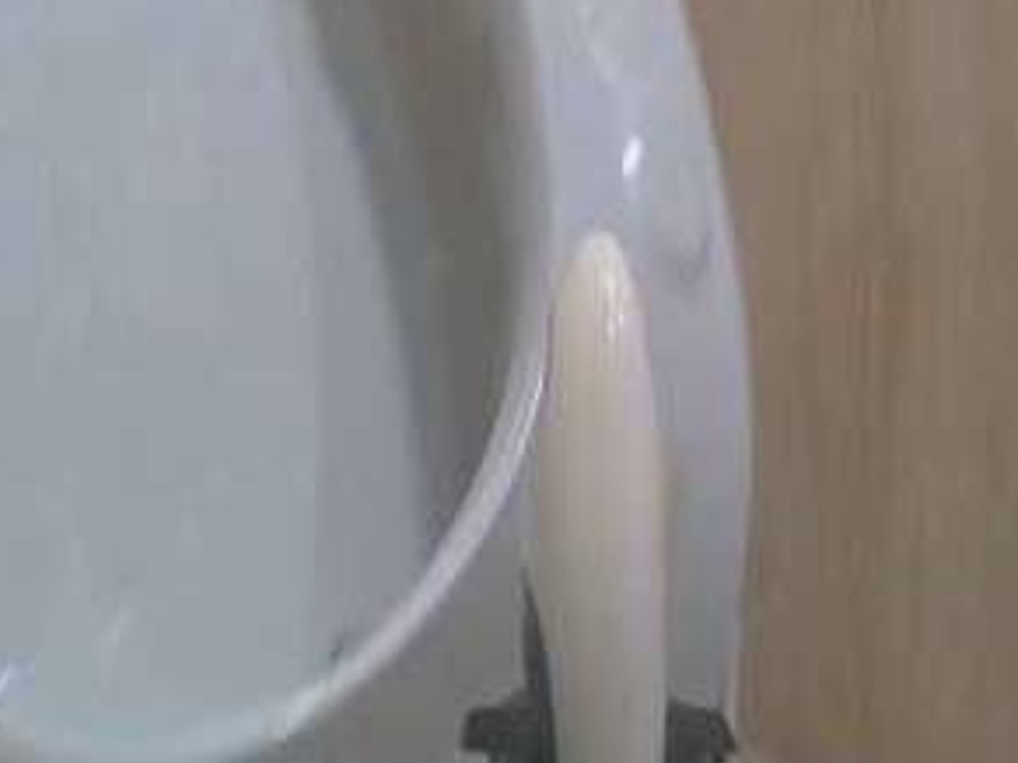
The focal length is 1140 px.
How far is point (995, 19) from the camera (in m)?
0.650
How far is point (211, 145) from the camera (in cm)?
35.5
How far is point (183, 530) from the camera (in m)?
0.328
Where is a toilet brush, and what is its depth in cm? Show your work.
Location: (599, 512)
Opposite edges: (529, 553), (666, 553)
Apparent size = 666 − 529 = 137 px
Real size ≈ 2.1 cm
Distance from the camera = focal length × real size / apparent size = 1140 × 2.1 / 137 = 17.5 cm
